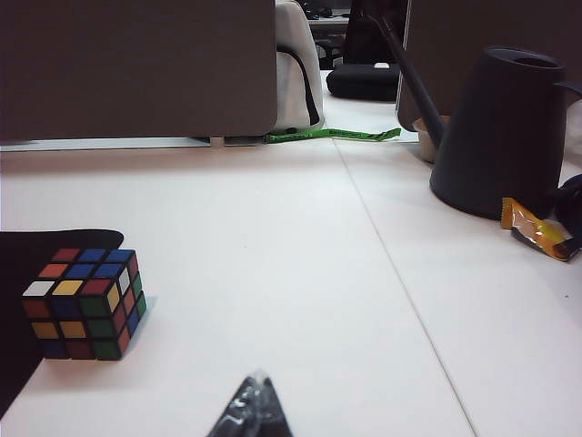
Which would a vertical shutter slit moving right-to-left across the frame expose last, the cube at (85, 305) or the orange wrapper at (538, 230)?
the cube
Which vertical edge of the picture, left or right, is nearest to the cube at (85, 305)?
left
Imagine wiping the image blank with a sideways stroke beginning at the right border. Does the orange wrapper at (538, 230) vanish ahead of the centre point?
yes
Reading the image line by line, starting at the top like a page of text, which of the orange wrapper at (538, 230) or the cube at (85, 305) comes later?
the cube
